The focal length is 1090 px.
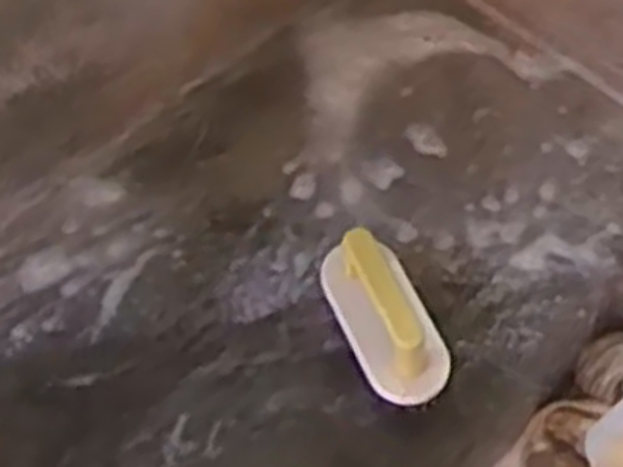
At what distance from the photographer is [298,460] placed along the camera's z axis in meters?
0.74

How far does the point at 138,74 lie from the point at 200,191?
0.340 feet

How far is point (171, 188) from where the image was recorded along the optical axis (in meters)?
0.88

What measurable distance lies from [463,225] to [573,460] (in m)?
0.21

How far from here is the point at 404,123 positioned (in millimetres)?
914

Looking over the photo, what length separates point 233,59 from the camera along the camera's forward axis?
94.3 centimetres

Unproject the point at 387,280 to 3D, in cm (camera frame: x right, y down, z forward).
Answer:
(5.2, 3.2, 74.2)

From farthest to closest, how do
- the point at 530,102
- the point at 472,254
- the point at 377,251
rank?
the point at 530,102
the point at 472,254
the point at 377,251

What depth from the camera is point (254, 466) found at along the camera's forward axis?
0.74 meters

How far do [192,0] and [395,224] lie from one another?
237 millimetres

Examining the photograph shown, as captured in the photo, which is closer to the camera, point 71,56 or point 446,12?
point 71,56

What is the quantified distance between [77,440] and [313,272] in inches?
8.15

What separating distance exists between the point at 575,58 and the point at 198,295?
383 millimetres

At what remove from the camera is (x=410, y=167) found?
88.3 cm

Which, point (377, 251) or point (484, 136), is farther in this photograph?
point (484, 136)

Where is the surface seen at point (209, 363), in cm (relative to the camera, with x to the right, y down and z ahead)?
(-7.3, 9.4, 79.4)

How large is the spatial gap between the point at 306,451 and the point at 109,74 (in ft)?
1.08

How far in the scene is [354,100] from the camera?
0.93 metres

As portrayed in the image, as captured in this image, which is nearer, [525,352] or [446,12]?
[525,352]

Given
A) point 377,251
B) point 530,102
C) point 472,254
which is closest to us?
point 377,251

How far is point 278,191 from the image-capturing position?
34.36 inches

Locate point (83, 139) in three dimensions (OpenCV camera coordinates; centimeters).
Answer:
(-17.5, -7.2, 87.9)

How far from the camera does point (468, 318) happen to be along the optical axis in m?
0.80
